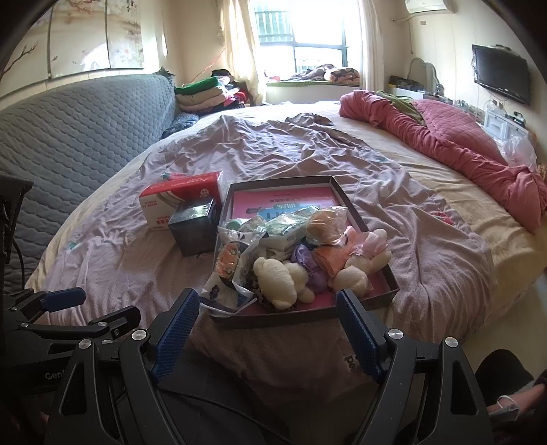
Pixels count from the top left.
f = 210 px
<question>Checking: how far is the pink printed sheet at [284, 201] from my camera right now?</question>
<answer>0.424m</answer>
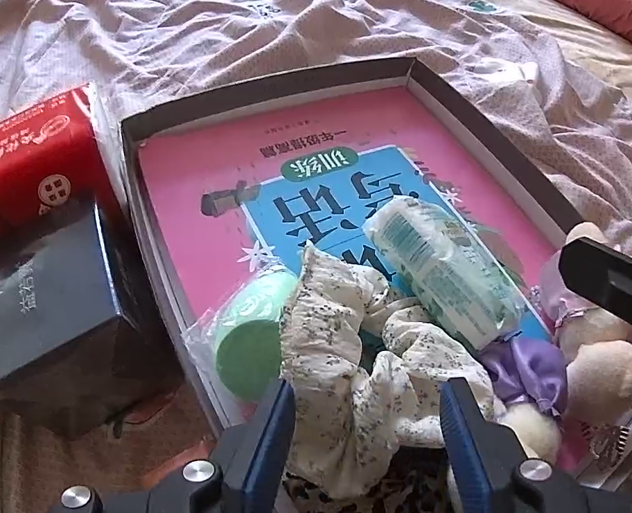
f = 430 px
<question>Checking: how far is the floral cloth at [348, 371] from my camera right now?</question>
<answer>0.132m</answer>
